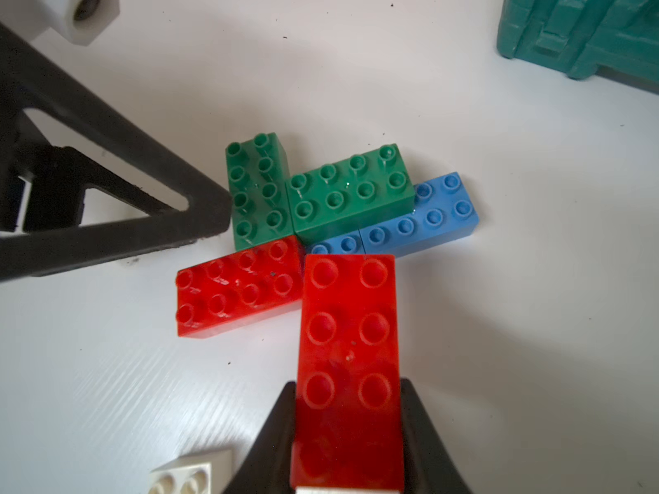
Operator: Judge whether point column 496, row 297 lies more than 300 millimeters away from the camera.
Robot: no
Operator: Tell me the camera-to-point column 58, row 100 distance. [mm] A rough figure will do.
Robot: about 80 millimeters
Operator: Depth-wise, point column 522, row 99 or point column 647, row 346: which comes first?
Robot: point column 647, row 346
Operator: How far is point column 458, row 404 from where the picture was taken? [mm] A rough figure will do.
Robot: about 138 millimeters
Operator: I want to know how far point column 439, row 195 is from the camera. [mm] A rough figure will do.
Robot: about 154 millimeters
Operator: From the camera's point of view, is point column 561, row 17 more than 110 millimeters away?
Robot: yes
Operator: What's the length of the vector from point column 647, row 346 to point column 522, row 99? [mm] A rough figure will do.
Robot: about 154 millimeters
